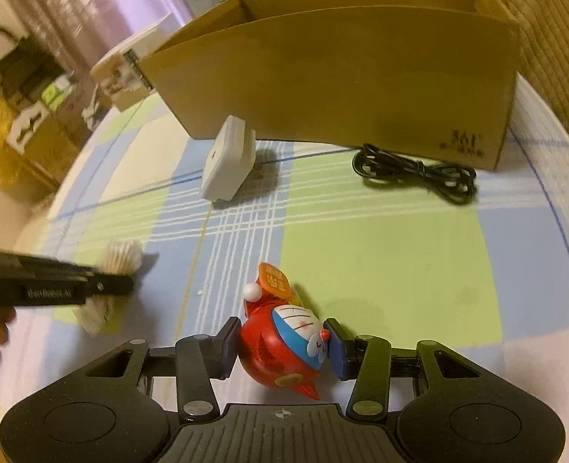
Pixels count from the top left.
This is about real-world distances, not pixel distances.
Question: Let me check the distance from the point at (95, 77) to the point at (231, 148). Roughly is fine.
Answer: 20 inches

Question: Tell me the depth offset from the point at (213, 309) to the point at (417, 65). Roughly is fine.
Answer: -2 inches

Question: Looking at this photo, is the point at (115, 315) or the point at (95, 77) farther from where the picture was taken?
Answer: the point at (95, 77)

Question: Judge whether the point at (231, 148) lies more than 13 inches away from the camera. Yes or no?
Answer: no

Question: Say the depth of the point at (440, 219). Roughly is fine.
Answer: 7 inches

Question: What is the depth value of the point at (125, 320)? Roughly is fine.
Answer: 9 inches

